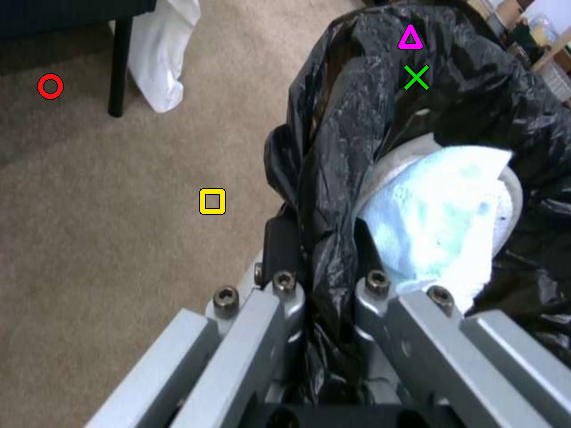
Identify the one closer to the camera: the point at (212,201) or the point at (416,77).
The point at (416,77)
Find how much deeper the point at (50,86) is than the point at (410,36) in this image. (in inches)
15.6 inches
